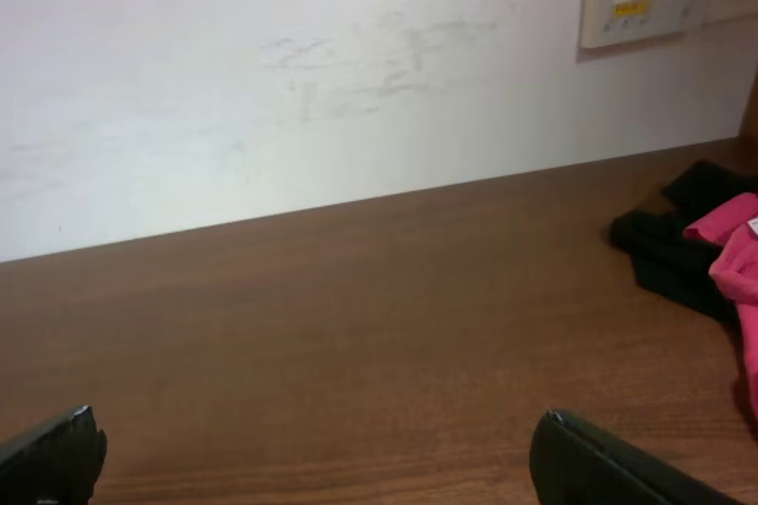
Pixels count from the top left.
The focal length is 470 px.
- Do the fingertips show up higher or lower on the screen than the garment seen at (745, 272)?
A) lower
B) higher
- A) lower
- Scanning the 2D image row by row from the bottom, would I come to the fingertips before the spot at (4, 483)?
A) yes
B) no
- B) no
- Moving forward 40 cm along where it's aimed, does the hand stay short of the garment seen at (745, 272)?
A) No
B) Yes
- A) No
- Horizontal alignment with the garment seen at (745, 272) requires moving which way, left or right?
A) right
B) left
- A) right
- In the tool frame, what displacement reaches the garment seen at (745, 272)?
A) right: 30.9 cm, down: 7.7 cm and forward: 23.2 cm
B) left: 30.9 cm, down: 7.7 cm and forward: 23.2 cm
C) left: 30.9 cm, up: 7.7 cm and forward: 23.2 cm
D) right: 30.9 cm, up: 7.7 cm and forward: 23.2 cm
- A) right: 30.9 cm, down: 7.7 cm and forward: 23.2 cm
